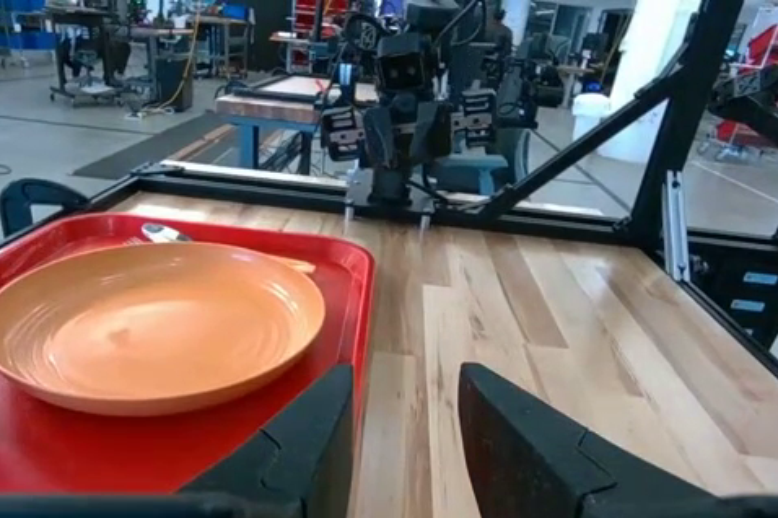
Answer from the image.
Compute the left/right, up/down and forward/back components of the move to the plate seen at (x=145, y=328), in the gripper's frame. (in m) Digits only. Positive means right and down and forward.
-0.192, 0.116, 0.302
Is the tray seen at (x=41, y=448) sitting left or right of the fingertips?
left
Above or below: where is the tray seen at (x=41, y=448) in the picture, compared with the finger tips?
below
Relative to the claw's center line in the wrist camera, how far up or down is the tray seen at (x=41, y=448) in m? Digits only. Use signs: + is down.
0.136
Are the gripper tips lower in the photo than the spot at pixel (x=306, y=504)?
no
